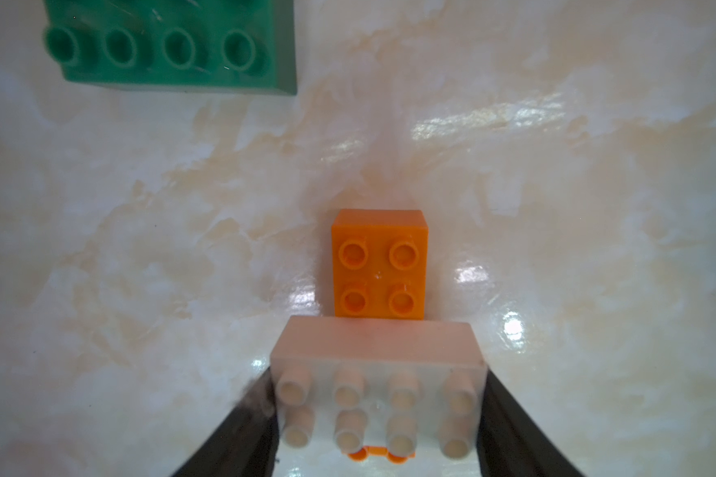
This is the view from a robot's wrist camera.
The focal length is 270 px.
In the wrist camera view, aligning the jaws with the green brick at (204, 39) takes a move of 1.7 in left and 3.8 in up.
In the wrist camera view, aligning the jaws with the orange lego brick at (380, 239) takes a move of 0.1 in right and 1.9 in up.
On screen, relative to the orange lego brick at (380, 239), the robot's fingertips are lower.
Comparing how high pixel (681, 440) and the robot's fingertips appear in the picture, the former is lower.
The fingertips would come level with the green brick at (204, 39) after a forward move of 0.8 in.
